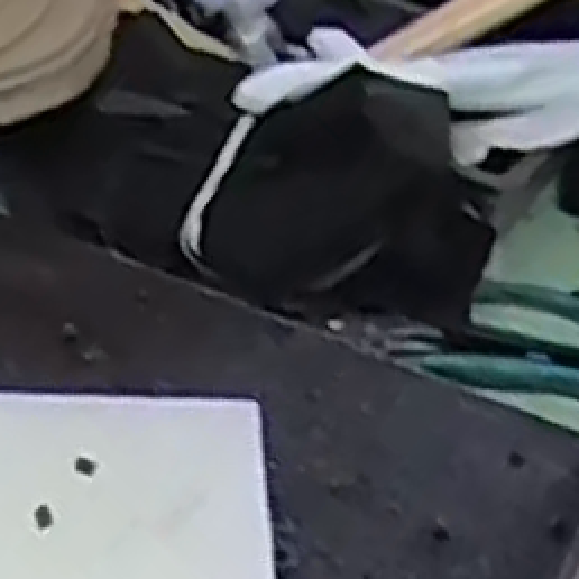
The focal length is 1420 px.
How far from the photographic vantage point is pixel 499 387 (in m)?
0.575

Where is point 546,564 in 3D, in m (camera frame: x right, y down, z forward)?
(0.084, 0.091, 0.476)

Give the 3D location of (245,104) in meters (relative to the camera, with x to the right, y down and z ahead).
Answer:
(-0.019, -0.080, 0.612)

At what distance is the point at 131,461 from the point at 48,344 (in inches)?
3.90

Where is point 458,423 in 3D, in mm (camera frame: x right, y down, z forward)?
(62, 49, 527)

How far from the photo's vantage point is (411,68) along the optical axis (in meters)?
0.642

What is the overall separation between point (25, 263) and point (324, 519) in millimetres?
175

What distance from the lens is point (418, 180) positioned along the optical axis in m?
0.599

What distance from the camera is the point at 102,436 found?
0.460 meters

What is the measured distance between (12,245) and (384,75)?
179 mm

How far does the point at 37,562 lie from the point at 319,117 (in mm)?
246

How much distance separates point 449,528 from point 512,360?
11.7 cm

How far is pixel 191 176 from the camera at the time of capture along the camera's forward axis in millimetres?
616

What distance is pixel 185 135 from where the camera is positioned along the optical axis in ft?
2.019

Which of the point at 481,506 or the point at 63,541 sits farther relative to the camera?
the point at 481,506

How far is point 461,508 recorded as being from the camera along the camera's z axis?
0.489 metres

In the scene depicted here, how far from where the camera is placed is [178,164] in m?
0.617

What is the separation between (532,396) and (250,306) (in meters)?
0.118

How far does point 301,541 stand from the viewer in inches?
18.48
